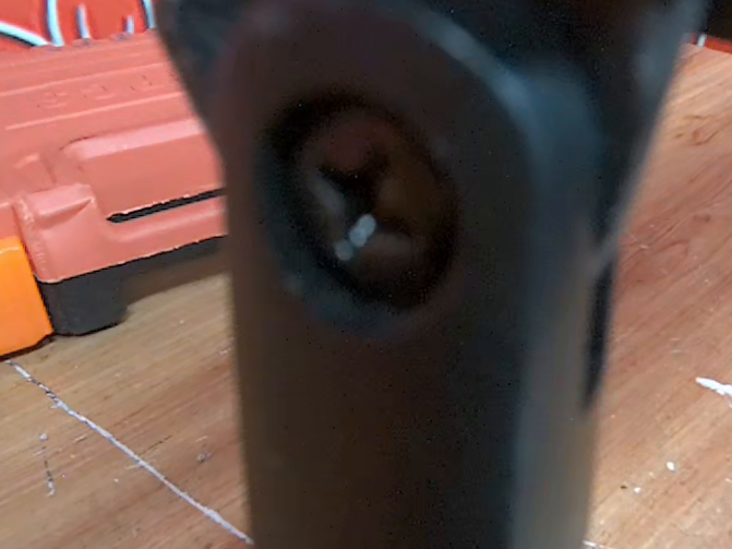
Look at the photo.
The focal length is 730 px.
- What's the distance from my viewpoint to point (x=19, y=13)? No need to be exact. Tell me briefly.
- Point (x=19, y=13) sits 500 millimetres from the camera.
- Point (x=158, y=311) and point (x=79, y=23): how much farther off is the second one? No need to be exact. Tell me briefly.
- Seen from the camera, point (x=79, y=23) lies further off than point (x=158, y=311) by about 200 millimetres.
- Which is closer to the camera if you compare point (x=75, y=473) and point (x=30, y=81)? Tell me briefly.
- Measured from the camera, the closer of point (x=75, y=473) and point (x=30, y=81) is point (x=75, y=473).
